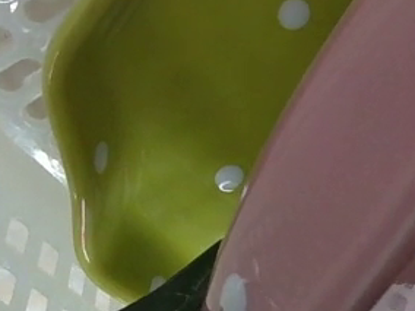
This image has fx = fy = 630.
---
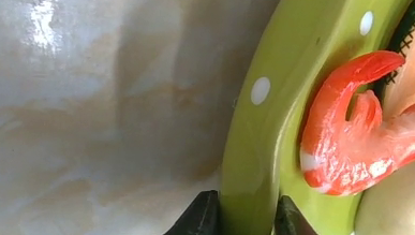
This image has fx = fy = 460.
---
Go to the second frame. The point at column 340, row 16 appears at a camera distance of 12.0 centimetres.
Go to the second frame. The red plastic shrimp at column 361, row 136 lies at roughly 14.9 centimetres from the camera.
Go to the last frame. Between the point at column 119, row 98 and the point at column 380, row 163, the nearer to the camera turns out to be the point at column 119, row 98.
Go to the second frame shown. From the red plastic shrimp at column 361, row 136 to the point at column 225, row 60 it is 5.1 centimetres.
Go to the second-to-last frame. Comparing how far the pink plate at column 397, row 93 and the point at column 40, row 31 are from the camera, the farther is the point at column 40, row 31.
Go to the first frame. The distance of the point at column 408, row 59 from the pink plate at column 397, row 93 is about 0.5 centimetres.
